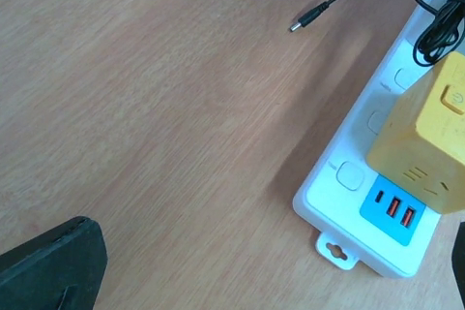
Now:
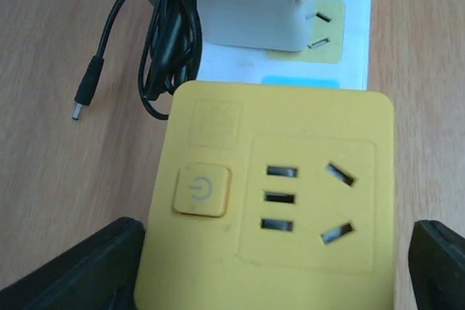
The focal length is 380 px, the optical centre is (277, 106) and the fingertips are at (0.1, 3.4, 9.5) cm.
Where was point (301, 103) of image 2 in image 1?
out of view
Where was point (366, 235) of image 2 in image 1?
out of view
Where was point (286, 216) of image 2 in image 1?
out of view
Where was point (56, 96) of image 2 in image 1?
[279, 10]
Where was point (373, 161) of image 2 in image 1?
out of view
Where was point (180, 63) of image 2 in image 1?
[444, 44]
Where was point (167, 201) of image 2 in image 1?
[439, 94]
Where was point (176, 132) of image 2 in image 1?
[448, 69]
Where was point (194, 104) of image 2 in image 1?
[457, 63]
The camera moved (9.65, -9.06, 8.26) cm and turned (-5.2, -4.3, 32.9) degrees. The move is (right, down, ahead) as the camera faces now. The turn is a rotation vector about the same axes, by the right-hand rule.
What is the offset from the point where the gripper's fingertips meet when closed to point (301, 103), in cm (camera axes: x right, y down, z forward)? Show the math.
Match in image 1: out of view, so can't triangulate
Estimated depth ≈ 9.8 cm
Right of the camera = (x − centre x) × depth ÷ focal length = (301 − 277) × 9.8 ÷ 380 = 0.6 cm
Down from the camera = (y − centre y) × depth ÷ focal length = (103 − 106) × 9.8 ÷ 380 = -0.1 cm
Offset = (right, down, depth) − fingertips = (0.6, -0.1, 9.8) − (0.1, 3.4, 9.5) = (0.5, -3.5, 0.3) cm
If I closed now, would that point be between the fingertips? no
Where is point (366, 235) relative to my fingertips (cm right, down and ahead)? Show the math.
Match in image 1: out of view, so can't triangulate
Estimated depth ≈ 8.5 cm
Right of the camera = (x − centre x) × depth ÷ focal length = (366 − 277) × 8.5 ÷ 380 = 2.0 cm
Down from the camera = (y − centre y) × depth ÷ focal length = (235 − 106) × 8.5 ÷ 380 = 2.9 cm
Offset = (right, down, depth) − fingertips = (2.0, 2.9, 8.5) − (0.1, 3.4, 9.5) = (1.9, -0.5, -1.0) cm
If I closed now, would that point be between the fingertips? yes
